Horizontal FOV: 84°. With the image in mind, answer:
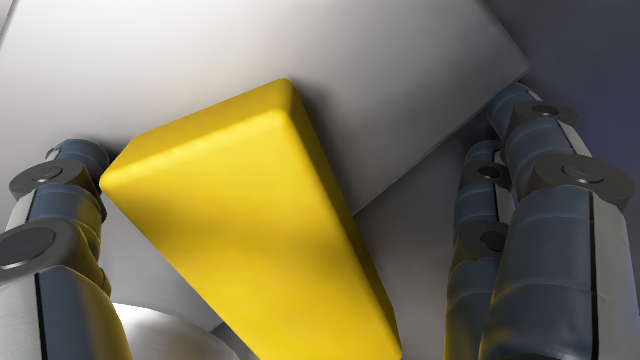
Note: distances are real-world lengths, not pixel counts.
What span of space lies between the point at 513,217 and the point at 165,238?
0.096 meters

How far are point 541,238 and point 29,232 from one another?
10.1 cm

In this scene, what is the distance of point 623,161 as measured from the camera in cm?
15.0

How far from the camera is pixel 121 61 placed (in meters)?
0.109

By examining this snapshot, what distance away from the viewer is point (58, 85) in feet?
0.369

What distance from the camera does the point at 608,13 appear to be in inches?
4.56

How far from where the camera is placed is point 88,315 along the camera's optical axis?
0.063 meters

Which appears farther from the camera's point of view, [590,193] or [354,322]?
[354,322]

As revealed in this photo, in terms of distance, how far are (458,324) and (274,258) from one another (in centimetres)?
6.2

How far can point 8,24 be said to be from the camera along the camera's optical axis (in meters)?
0.102

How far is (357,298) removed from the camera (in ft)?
0.428

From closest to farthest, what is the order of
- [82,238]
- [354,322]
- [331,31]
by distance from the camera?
[82,238]
[331,31]
[354,322]

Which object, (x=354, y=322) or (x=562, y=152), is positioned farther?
(x=354, y=322)

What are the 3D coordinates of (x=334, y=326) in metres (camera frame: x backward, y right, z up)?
(-0.140, 0.006, -0.058)

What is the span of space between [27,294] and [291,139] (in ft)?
0.203

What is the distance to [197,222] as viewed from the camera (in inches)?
4.22

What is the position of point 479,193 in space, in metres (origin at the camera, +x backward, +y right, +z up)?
(-0.106, 0.048, -0.004)

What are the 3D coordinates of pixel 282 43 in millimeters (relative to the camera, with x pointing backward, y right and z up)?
(-107, -11, 41)

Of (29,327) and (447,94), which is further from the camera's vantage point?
(447,94)

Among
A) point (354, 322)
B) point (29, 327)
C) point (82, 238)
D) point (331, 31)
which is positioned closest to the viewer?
point (29, 327)

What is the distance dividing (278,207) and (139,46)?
64 millimetres

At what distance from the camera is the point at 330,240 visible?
0.113 metres

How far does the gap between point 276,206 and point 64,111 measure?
7.9cm
